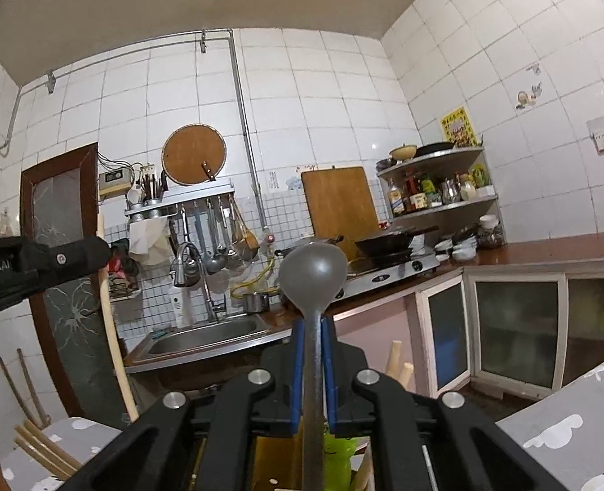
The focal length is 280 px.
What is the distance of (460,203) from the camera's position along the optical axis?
1.408 metres

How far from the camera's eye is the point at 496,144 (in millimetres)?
1322

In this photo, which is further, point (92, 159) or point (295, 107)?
point (295, 107)

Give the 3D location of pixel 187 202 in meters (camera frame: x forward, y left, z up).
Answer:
(1.323, 0.588, 0.221)

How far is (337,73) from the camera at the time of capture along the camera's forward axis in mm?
1776

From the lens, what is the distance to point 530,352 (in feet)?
2.776

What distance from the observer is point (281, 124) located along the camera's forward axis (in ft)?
5.242

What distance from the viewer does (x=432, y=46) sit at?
1501mm

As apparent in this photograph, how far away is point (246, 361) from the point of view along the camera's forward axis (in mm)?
934

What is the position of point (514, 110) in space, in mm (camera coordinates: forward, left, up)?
(1122, -1236, 808)

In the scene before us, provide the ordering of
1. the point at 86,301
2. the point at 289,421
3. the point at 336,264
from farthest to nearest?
1. the point at 86,301
2. the point at 336,264
3. the point at 289,421

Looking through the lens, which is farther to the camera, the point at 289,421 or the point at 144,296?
the point at 144,296

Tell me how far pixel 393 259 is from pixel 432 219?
0.696 m

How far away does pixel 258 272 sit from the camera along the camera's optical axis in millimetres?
1439

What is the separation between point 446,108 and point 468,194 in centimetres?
70.2

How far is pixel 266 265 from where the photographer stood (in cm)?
146.1

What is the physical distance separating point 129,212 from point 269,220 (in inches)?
29.91

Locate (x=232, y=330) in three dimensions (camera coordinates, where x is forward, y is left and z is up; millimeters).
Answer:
(1050, 280, -339)

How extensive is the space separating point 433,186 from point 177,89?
5.750 ft

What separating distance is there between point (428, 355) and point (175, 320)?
126.0cm

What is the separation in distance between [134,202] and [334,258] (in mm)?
1419

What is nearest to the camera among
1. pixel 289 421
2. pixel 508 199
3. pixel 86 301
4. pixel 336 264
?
pixel 289 421

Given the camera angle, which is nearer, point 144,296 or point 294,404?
point 294,404
